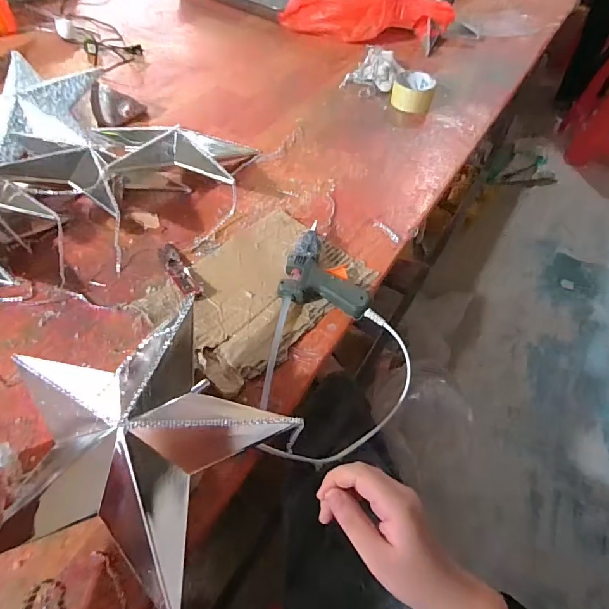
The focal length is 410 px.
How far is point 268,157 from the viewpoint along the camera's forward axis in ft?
2.314

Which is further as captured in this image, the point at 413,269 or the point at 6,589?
the point at 413,269

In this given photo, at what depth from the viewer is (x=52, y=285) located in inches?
21.24

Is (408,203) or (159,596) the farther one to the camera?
(408,203)

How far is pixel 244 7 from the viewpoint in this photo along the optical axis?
1146 mm

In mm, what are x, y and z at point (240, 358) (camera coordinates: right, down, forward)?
(-73, 62, 465)

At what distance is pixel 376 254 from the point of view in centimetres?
57.2

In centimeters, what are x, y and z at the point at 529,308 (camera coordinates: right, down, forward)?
(78.9, 1.4, 143.2)

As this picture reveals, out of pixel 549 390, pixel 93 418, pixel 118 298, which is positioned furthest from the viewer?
pixel 549 390

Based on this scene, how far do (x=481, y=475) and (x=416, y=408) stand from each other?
0.362 meters

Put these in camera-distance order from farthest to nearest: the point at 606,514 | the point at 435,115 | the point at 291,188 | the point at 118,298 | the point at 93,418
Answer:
the point at 606,514
the point at 435,115
the point at 291,188
the point at 118,298
the point at 93,418

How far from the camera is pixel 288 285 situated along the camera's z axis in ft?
1.637

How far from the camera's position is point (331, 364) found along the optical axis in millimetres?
1143

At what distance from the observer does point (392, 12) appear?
3.112 feet

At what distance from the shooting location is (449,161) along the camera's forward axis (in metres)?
0.714

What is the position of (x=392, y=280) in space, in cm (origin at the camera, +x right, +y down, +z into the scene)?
(31.1, -8.7, 145.0)

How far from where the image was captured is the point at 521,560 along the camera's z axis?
1.007m

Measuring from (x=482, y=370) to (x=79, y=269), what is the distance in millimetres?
1106

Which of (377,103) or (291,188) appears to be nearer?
(291,188)

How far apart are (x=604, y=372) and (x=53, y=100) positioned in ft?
5.160

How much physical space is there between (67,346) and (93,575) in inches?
9.84

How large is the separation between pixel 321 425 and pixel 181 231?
53.8 centimetres

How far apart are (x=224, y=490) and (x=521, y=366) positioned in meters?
1.108
